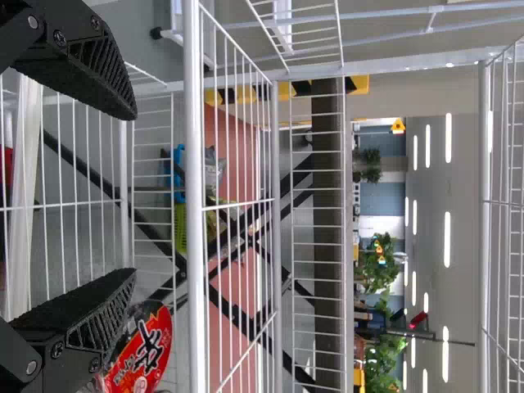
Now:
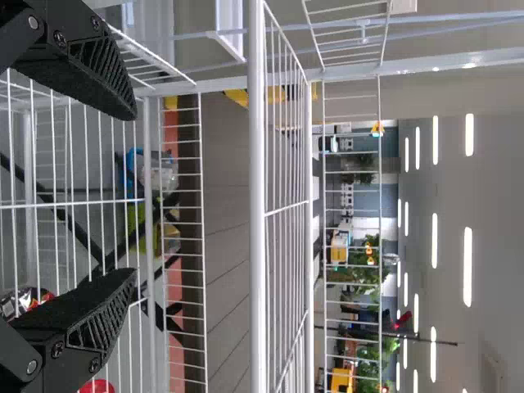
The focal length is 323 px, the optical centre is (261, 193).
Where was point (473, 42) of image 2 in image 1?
[486, 37]
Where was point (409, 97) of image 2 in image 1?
[420, 94]
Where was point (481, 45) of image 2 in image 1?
[494, 39]
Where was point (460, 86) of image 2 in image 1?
[473, 81]
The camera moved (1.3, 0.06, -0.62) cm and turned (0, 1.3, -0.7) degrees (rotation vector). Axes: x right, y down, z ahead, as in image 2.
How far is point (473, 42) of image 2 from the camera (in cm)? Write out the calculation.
In image 1: (486, 37)
Lens distortion: small
With the camera's turn undone = (486, 37) rotated by (0, -1.3, 0.7) degrees = (477, 42)
Disparity in x = 477 - 473 = 4 px, too small to triangulate
Depth by eye ≈ 126.0 cm
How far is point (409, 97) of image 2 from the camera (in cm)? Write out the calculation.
In image 1: (420, 94)
Lens distortion: small
With the camera's turn undone = (420, 94) rotated by (0, -1.3, 0.7) degrees = (412, 97)
Disparity in x = 412 - 409 = 3 px, too small to triangulate
Depth by eye ≈ 156.5 cm
